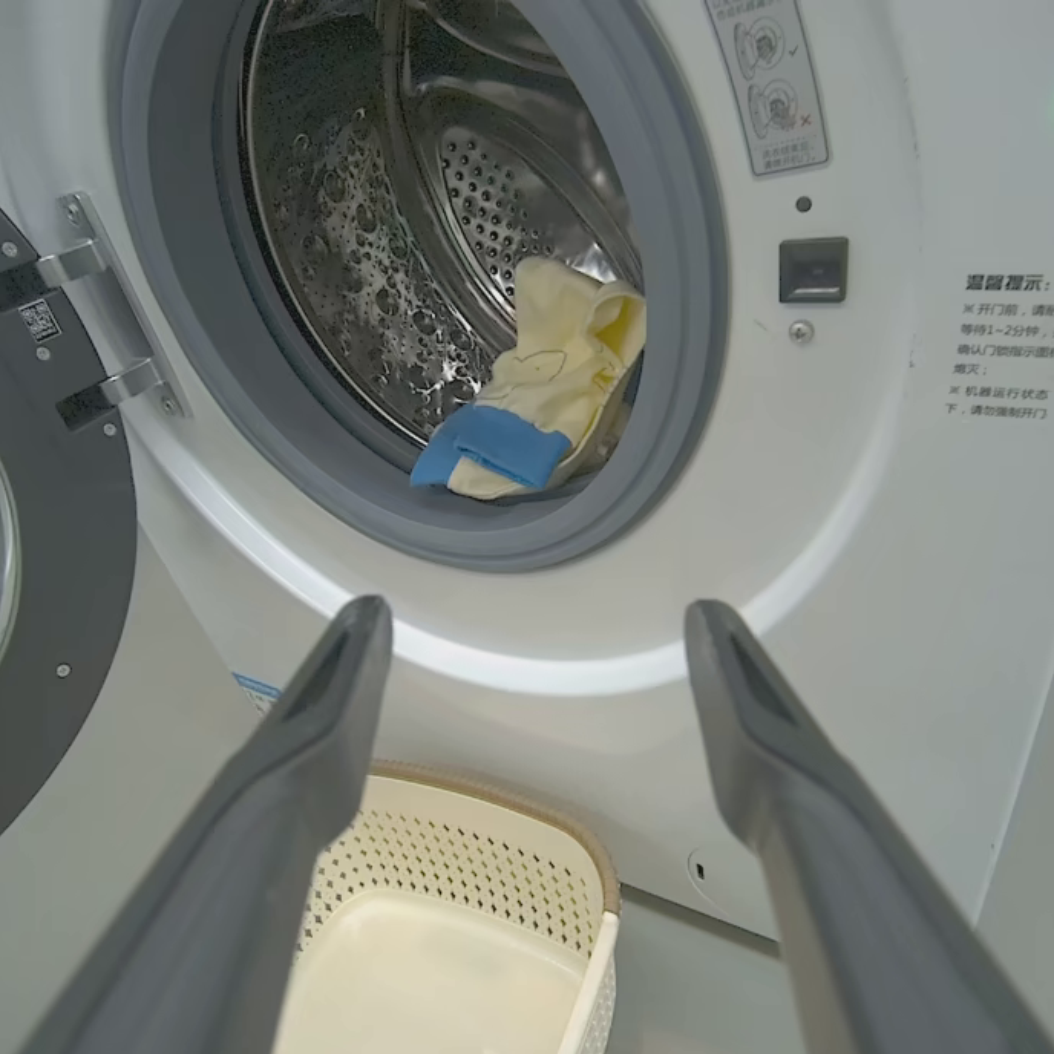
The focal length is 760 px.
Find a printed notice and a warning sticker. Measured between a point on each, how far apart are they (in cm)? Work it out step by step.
Printed notice: at (1008, 342), depth ≈ 20.8 cm
Warning sticker: at (785, 112), depth ≈ 21.6 cm
Gap across the image ≈ 9.1 cm
Depth gap = 21.6 - 20.8 = 0.8 cm
Total distance = √(gap across the image² + depth gap²) = √(9.1² + 0.8²) = 9.1 cm
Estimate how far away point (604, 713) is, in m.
0.404
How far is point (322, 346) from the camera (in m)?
0.475
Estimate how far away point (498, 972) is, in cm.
51.2
